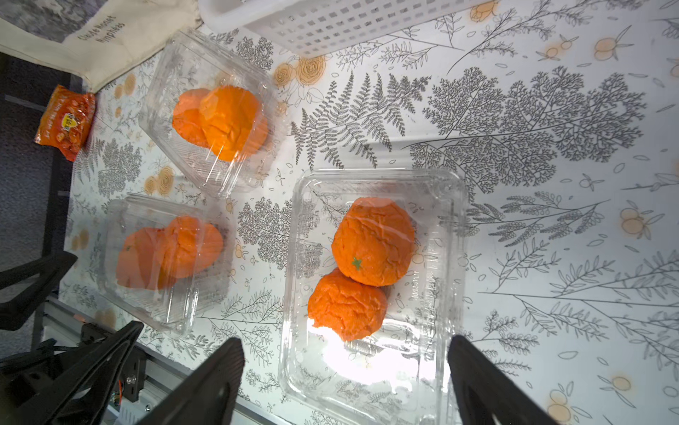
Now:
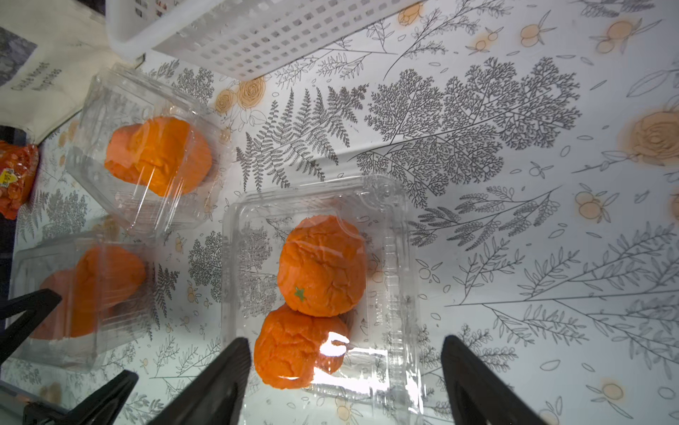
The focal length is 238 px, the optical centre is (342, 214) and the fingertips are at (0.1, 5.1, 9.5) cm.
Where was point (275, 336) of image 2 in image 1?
[331, 295]
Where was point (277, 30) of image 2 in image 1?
[354, 16]
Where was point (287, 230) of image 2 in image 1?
[335, 206]
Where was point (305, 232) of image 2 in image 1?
[366, 211]
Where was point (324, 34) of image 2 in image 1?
[395, 22]
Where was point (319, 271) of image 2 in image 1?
[378, 246]
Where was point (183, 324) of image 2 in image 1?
[230, 275]
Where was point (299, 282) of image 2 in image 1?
[358, 253]
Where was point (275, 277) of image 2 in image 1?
[323, 246]
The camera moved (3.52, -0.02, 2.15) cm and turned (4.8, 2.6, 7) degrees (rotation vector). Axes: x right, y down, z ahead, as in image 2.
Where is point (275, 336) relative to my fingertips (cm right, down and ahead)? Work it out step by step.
Match in image 1: (331, 295)
Lens distortion: small
Without the rotation = (331, 295) rotated by (-4.8, -2.6, -7) degrees = (331, 320)
Shift in x = 331 − 275 = 56 px
Pixels from centre = 331 − 342 = -11 px
Depth = (focal length × move right − pixels from centre × move ahead) / shift = (238 × 3.52 − (-11) × 2.15) / 56 = (837.76 − (-23.65)) / 56 = 861.41 / 56 = 15.4 cm
Right of the camera ≈ -4.3 cm
Down from the camera ≈ 7.3 cm
Offset = (right, down, depth) − fingertips = (-4.3, 7.3, 15.4) − (0.1, 5.1, 9.5) = (-4.4, 2.2, 5.9) cm
Between the fingers? no
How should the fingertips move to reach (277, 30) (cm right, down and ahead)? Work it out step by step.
Match in image 1: (354, 16)
Lens distortion: small
Without the rotation = (354, 16) rotated by (-4.8, -2.6, -7) degrees = (321, 48)
Shift in x = 321 − 277 = 44 px
Pixels from centre = 321 − 342 = -21 px
Depth = (focal length × move right − pixels from centre × move ahead) / shift = (238 × 3.52 − (-21) × 2.15) / 44 = (837.76 − (-45.15)) / 44 = 882.91 / 44 = 20.1 cm
Right of the camera ≈ -5.5 cm
Down from the camera ≈ -14.4 cm
Offset = (right, down, depth) − fingertips = (-5.5, -14.4, 20.1) − (0.1, 5.1, 9.5) = (-5.6, -19.5, 10.6) cm
Between the fingers? no
